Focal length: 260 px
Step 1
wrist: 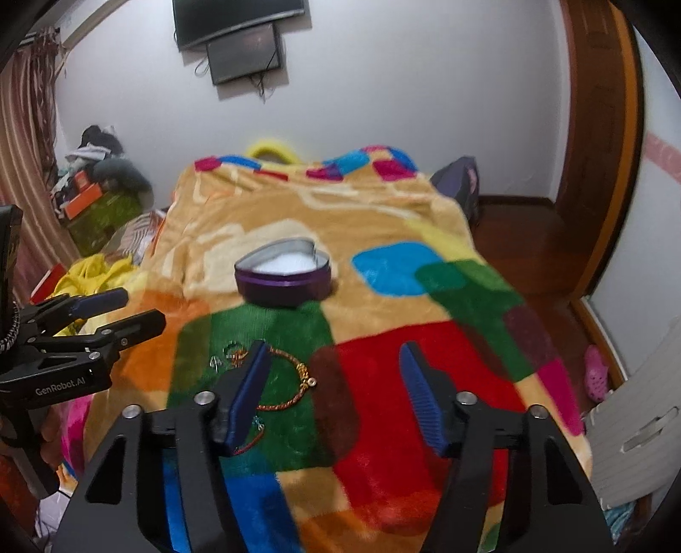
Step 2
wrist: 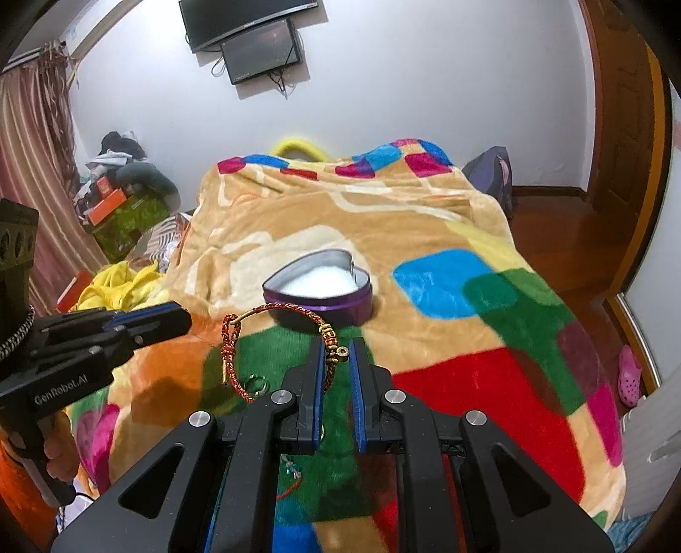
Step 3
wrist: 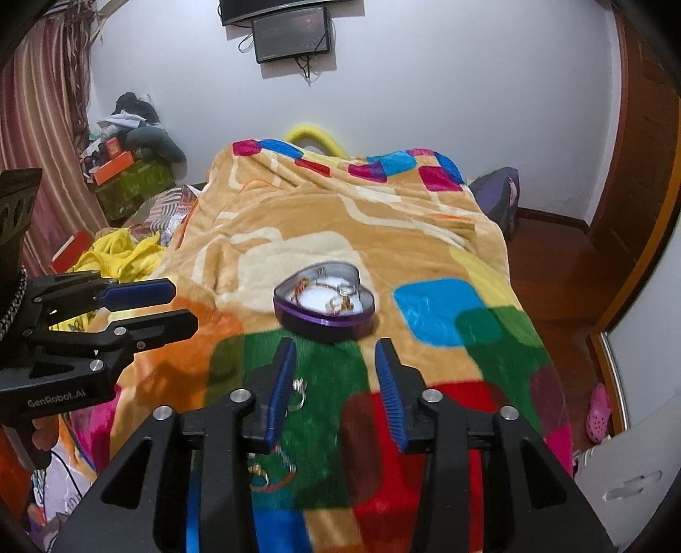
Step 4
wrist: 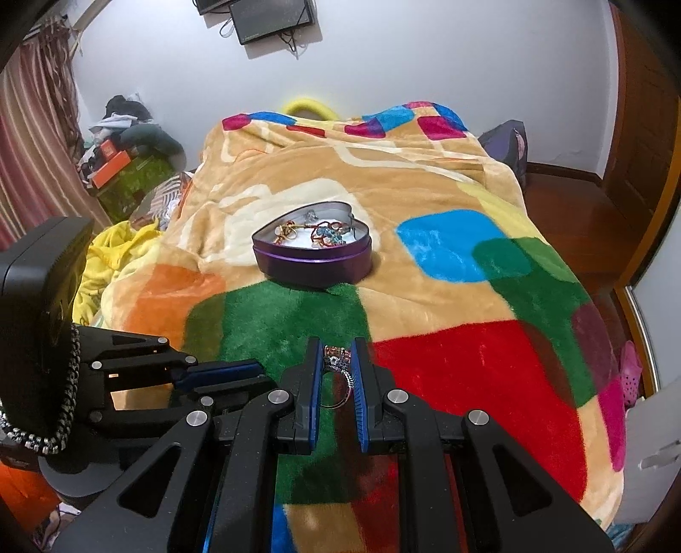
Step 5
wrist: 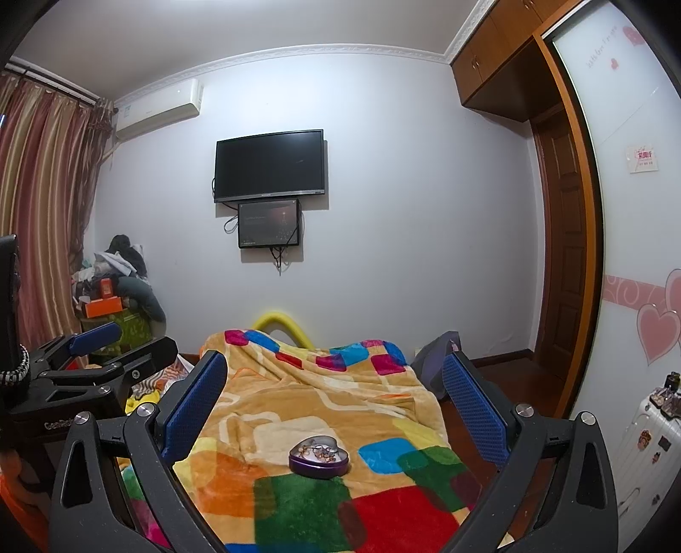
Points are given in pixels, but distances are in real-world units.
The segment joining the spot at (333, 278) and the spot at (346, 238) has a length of 268 mm.
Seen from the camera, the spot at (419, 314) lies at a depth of 1712 mm.
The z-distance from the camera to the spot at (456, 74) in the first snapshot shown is 1017 mm.
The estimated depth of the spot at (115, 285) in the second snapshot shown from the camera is 569 mm.
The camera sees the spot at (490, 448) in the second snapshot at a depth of 50 mm.
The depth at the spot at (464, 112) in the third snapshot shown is 1070 mm.
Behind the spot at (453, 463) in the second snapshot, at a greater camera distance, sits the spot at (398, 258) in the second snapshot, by 235 mm.
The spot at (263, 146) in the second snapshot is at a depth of 1362 mm.
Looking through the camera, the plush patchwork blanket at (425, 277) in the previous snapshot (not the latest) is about 196 mm away.
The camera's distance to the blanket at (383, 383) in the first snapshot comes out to 178 mm.
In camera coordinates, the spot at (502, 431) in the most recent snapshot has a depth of 66 mm.
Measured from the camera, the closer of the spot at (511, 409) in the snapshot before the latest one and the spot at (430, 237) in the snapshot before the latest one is the spot at (511, 409) in the snapshot before the latest one.
